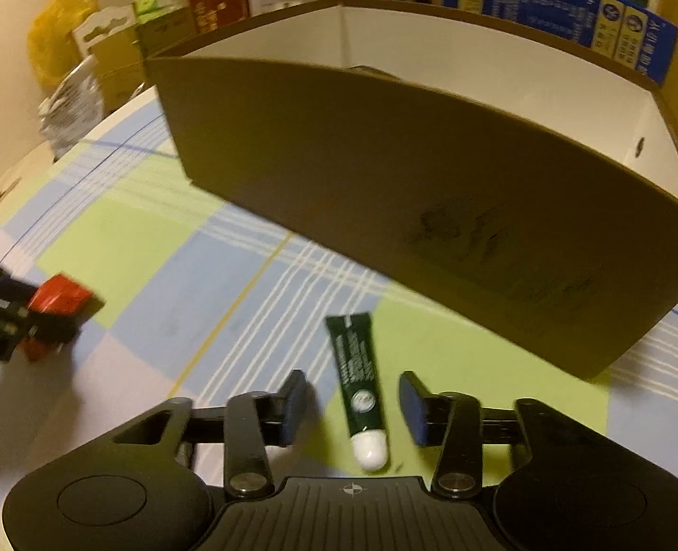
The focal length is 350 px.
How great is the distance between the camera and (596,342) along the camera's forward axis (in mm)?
137

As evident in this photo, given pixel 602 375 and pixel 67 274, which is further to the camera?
pixel 67 274

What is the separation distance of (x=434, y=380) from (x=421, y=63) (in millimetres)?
325

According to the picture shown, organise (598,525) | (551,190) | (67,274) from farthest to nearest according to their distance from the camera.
1. (67,274)
2. (551,190)
3. (598,525)

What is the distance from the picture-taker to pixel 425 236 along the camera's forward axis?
16.7 cm

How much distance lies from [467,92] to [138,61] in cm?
110.0

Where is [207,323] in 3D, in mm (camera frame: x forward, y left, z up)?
(196, 77, -27)

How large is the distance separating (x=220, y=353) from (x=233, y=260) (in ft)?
0.224

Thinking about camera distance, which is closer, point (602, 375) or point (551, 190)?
point (551, 190)

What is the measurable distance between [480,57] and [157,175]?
0.335 m

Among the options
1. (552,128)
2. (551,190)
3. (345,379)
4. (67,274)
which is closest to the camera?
(551,190)

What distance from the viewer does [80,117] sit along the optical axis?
0.857 metres

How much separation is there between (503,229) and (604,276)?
0.048 m

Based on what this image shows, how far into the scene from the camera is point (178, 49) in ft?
0.705

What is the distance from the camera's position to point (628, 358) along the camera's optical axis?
16.2 cm

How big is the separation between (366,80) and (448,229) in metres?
0.074

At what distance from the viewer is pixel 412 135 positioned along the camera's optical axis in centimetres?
13.0

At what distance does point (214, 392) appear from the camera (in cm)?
16.8

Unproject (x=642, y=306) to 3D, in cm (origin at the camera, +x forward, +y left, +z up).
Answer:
(10.8, -12.6, -1.1)

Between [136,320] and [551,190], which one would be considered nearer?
[551,190]

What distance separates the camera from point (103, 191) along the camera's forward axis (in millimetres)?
298

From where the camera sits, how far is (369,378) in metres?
0.153

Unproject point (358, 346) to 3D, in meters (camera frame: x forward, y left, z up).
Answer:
(0.168, -0.010, -0.034)
